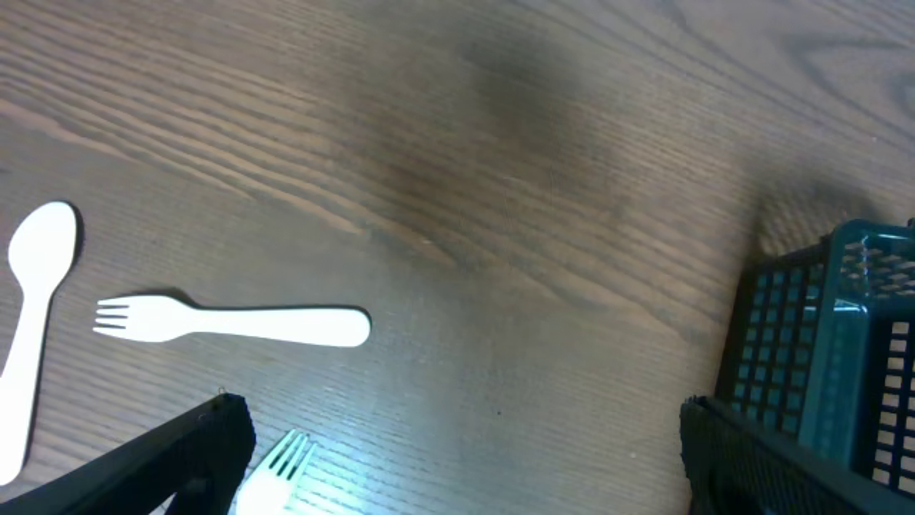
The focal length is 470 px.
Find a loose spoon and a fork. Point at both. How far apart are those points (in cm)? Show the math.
Loose spoon: at (35, 279), depth ≈ 27.1 cm
Fork: at (235, 322), depth ≈ 28.1 cm
Gap across the image ≈ 11.7 cm
Depth gap = 28.1 - 27.1 = 1.0 cm
Distance = √(gap across the image² + depth gap²) = √(11.7² + 1.0²) = 11.7 cm
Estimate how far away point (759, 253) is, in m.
0.333
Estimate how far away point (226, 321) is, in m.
0.281
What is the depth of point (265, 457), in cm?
27.3
